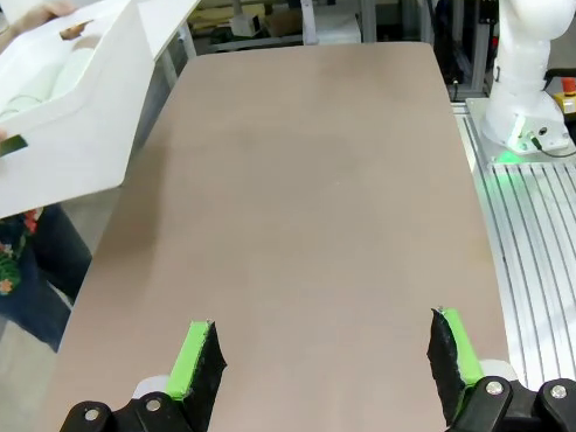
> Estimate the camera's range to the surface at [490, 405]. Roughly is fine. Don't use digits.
three inches
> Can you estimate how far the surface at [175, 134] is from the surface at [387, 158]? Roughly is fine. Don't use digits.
sixteen inches
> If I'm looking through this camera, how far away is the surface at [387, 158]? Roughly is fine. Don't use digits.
twenty-seven inches
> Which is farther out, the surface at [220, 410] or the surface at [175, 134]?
the surface at [175, 134]
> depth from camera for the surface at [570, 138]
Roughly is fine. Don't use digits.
thirty-three inches
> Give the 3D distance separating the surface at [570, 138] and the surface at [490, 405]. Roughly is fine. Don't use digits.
thirty-nine inches
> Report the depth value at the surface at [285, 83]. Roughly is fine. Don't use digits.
thirty-five inches
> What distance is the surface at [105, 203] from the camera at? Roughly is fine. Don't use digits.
eighty inches
